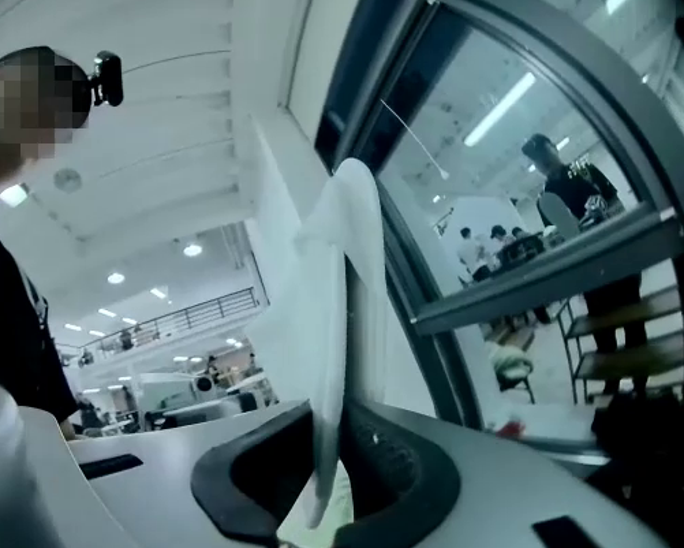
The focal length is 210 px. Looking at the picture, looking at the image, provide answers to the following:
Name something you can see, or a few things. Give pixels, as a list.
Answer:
- slipper (342, 308)

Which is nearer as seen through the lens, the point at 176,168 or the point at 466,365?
the point at 466,365

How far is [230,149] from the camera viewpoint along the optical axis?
1.564 meters

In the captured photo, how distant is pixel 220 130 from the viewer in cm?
135.5

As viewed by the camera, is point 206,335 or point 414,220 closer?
point 414,220

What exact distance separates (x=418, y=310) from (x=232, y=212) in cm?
198.3

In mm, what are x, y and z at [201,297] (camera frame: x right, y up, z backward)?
(-4518, -655, -5786)

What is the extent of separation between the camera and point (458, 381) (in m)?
0.788

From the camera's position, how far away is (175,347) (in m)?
5.121

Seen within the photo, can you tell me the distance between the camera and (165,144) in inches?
46.23

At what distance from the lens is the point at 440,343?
827 millimetres

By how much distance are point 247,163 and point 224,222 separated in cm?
72.4

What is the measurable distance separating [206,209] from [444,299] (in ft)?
7.284

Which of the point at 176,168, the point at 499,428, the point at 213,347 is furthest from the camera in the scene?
the point at 213,347

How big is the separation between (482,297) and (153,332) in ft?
26.419

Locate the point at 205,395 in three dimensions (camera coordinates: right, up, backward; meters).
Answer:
(-0.172, -0.149, -0.201)

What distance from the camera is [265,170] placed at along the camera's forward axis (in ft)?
3.748

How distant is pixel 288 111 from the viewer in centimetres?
112.7
